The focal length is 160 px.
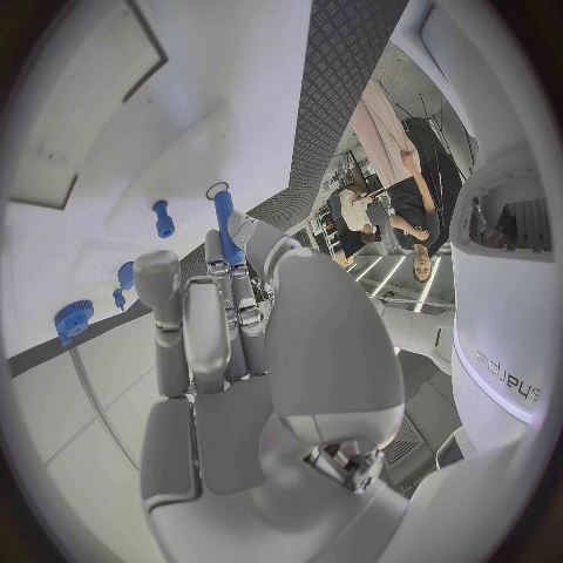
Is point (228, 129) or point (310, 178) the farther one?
point (310, 178)

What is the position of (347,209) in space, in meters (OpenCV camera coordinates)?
(0.923, -0.720, 1.798)

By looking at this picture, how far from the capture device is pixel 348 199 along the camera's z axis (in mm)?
1762

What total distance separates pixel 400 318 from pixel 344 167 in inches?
92.28

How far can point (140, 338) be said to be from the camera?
80.7 centimetres

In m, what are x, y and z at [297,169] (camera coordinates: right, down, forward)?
(0.029, -0.119, 0.190)

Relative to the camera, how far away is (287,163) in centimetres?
16.3

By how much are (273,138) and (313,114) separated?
1.63 inches

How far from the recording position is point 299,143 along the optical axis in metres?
0.139

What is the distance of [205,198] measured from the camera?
0.421 ft

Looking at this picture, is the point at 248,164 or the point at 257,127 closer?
the point at 257,127

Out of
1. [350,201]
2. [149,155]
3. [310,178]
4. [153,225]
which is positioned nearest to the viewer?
[149,155]

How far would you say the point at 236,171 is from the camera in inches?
4.86

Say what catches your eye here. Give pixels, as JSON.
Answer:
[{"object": "blue peg", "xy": [223, 219]}]

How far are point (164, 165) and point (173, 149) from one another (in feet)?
0.036

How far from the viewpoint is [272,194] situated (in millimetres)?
216

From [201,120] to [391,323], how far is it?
0.513m

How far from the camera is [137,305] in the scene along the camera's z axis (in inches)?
10.47
